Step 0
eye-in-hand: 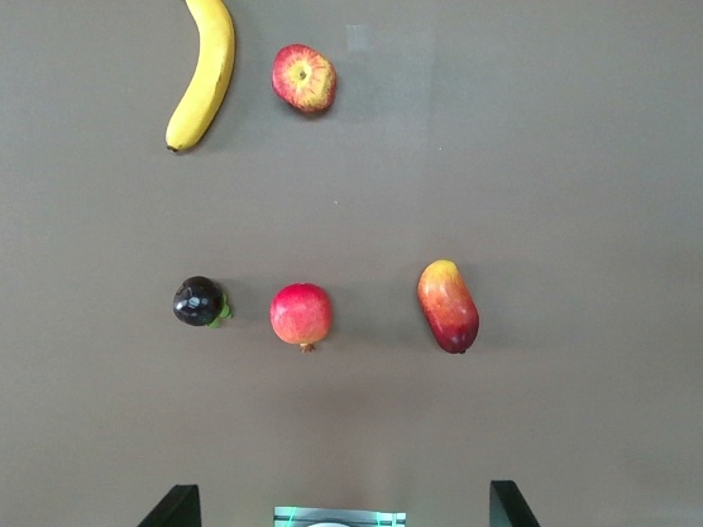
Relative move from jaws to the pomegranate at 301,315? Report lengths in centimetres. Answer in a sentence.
The hand-frame displacement from the fingertips to the pomegranate at 301,315 is 8.5 cm left, 1.7 cm up and 43.2 cm forward.
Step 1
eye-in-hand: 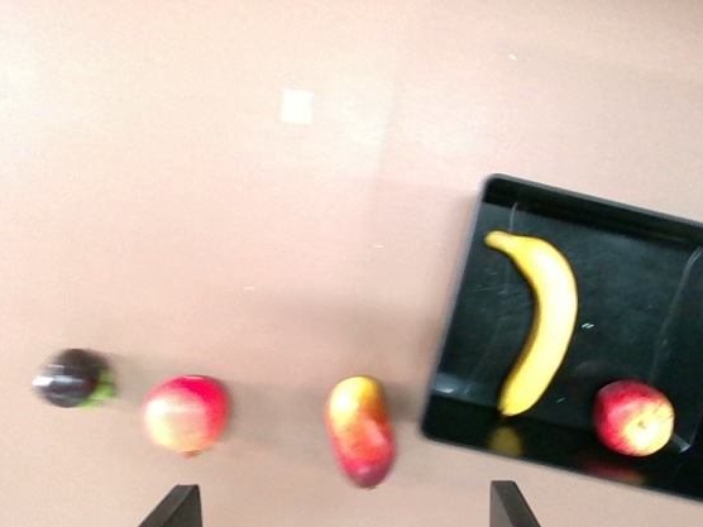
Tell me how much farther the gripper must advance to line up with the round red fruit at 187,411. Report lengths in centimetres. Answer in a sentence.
The approach-axis offset between the TCP and the round red fruit at 187,411 is 32.7 cm.
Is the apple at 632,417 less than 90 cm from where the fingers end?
Yes.
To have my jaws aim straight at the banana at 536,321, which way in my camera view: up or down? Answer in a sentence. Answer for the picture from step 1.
In image space, the end effector points at the banana at 536,321 after moving up.
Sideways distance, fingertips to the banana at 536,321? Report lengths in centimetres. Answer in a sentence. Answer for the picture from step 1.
Taken left-right from the claw, the banana at 536,321 is located 17.5 cm right.
